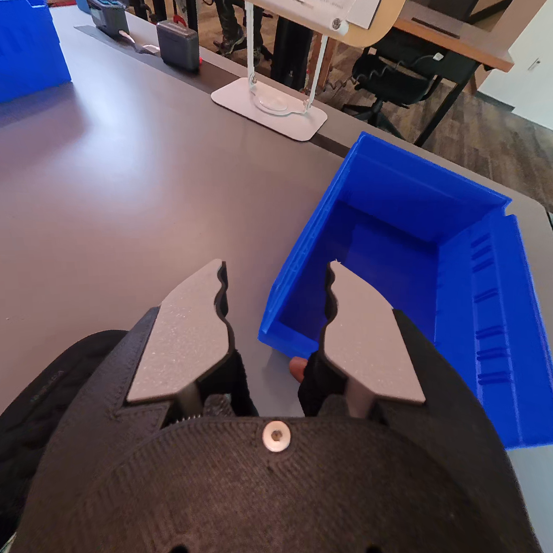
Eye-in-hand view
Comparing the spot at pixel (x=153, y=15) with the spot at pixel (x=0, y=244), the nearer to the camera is the spot at pixel (x=0, y=244).
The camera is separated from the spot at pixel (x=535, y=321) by 19.7 centimetres.
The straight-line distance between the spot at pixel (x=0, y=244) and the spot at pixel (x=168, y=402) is 32.0 centimetres.
